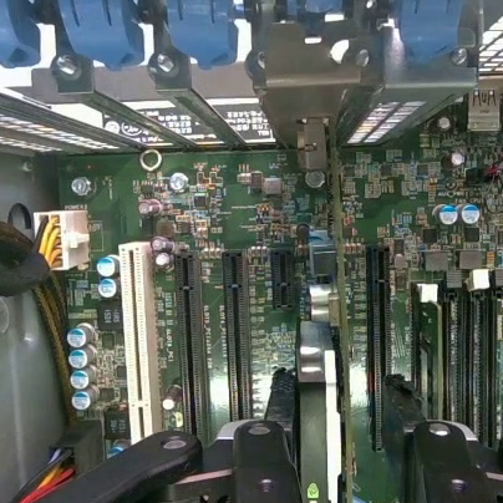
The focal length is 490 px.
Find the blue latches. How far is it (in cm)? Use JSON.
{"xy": [100, 15], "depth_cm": 8.6}
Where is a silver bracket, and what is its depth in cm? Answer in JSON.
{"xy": [311, 72], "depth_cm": 10.1}
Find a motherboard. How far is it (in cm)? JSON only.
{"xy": [442, 258], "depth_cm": 21.2}
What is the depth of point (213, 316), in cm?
21.5
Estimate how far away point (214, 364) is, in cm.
21.6
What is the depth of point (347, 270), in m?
0.215
